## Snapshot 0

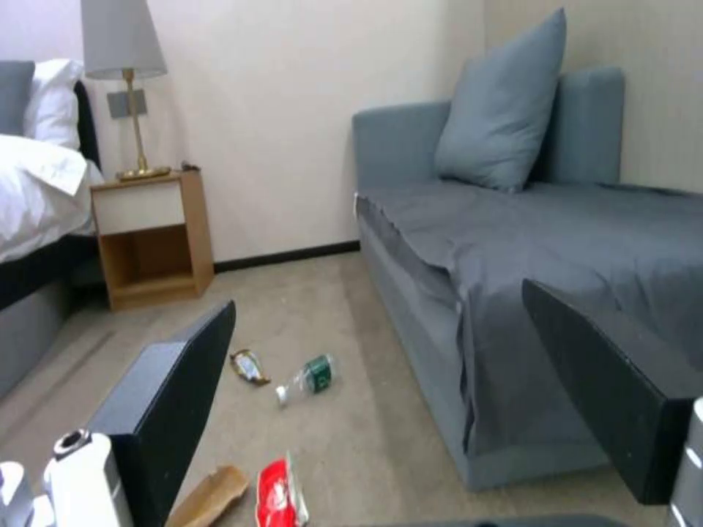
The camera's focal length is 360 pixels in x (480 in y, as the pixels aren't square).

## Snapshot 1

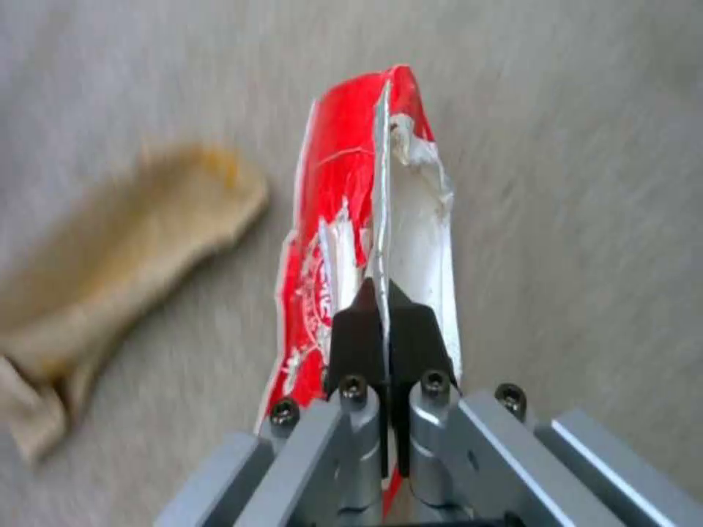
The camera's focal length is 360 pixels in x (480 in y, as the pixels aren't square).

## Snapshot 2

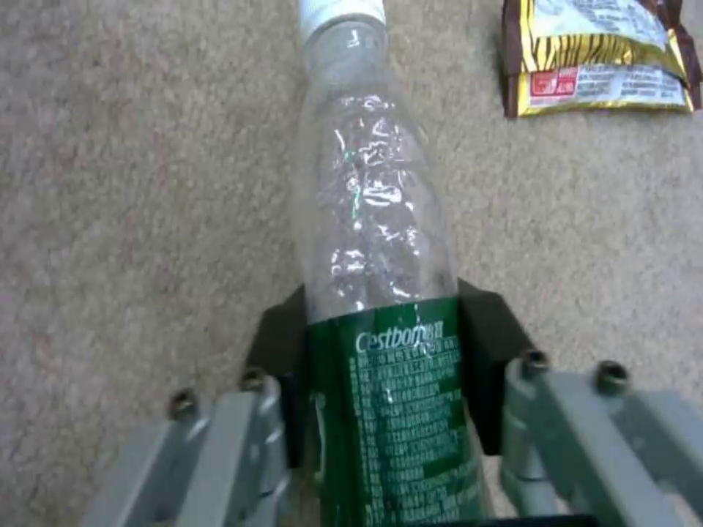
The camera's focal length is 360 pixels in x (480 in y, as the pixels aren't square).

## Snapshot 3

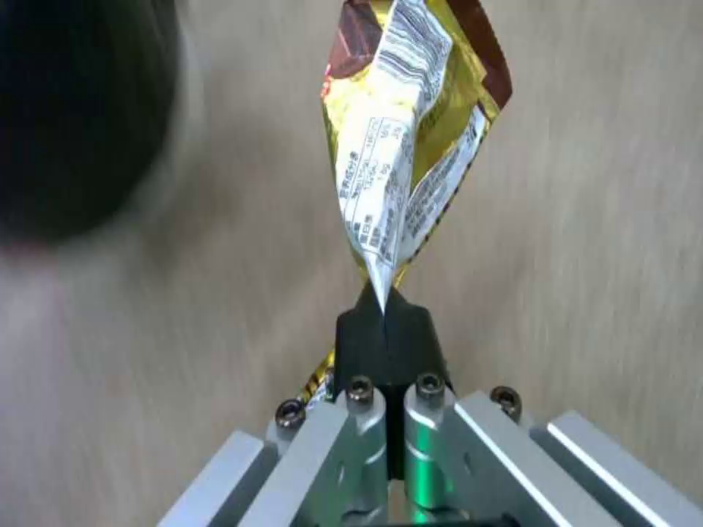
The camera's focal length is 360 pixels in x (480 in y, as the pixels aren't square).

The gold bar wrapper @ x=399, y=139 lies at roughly 12 centimetres from the camera.
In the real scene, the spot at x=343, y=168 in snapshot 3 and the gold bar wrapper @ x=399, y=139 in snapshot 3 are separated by 2 centimetres, point to point.
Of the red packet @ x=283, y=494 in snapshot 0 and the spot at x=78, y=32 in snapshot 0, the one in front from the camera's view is the red packet @ x=283, y=494 in snapshot 0.
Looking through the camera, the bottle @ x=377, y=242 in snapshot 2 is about 10 centimetres away.
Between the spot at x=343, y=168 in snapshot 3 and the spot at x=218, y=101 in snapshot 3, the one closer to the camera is the spot at x=343, y=168 in snapshot 3.
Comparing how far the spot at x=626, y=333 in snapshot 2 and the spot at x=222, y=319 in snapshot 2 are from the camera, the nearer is the spot at x=222, y=319 in snapshot 2.
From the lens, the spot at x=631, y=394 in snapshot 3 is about 28 centimetres away.
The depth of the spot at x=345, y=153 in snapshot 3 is 12 centimetres.
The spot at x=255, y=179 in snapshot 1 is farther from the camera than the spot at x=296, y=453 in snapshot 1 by 15 centimetres.
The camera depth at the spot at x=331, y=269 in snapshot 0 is 186 centimetres.
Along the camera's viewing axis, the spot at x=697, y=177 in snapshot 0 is 95 centimetres out.
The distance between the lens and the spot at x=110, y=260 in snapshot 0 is 164 centimetres.
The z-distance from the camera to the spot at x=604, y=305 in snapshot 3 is 30 centimetres.
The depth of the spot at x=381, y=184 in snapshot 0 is 185 centimetres.
